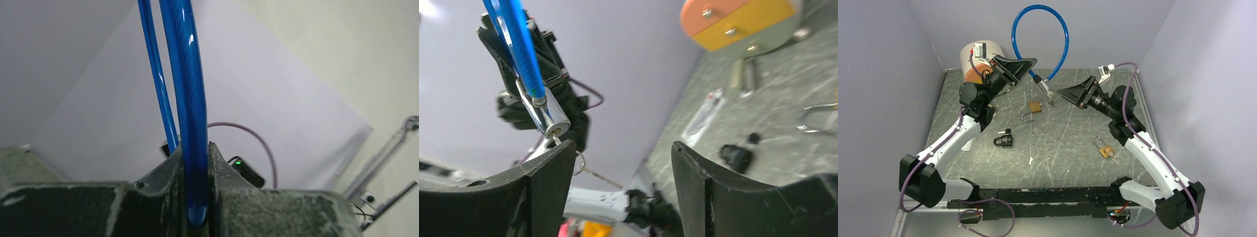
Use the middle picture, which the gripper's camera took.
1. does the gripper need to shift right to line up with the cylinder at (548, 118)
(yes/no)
No.
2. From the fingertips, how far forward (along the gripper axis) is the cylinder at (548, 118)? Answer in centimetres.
2.5 centimetres.
